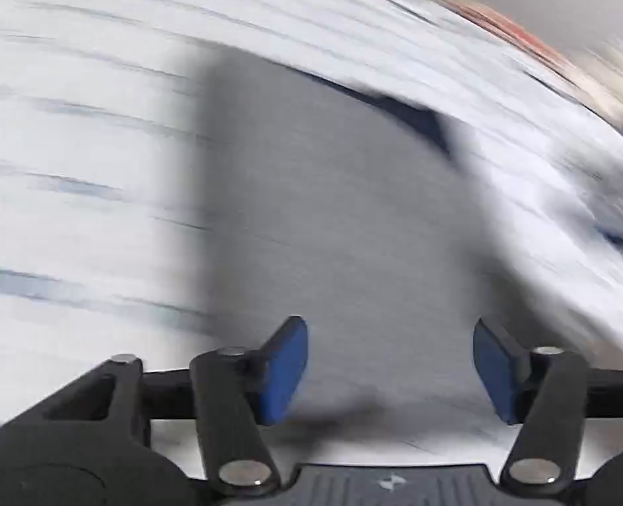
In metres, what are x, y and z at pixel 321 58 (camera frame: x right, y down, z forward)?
(0.005, -0.186, 0.453)

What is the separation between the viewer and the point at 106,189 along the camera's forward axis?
0.229 metres

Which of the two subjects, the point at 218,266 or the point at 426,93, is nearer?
the point at 218,266

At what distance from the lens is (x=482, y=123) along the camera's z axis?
0.516m

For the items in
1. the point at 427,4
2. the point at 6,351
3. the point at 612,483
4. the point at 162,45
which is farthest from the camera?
the point at 427,4

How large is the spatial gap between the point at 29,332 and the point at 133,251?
64 mm

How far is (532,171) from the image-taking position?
0.480 metres

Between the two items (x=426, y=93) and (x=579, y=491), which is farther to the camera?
(x=426, y=93)

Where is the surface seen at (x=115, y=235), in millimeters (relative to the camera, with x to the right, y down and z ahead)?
(-89, -6, 214)

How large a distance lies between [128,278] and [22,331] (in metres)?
0.053

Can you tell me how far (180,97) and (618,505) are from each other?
317 mm

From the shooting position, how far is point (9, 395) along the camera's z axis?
145 millimetres

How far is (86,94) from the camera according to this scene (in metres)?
0.269

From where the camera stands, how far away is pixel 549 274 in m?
0.351

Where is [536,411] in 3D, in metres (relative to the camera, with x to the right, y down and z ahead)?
(0.036, 0.027, 0.073)

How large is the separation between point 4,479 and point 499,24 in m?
1.455

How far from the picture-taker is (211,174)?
0.269 m

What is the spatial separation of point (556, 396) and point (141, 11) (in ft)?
1.367

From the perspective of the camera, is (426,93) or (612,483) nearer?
(612,483)

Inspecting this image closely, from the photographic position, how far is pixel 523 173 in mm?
471

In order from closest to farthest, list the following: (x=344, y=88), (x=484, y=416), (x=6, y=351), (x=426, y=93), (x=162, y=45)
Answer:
(x=6, y=351) → (x=484, y=416) → (x=162, y=45) → (x=344, y=88) → (x=426, y=93)

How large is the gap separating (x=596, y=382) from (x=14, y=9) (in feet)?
1.359

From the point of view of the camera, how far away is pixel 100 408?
8.9 centimetres
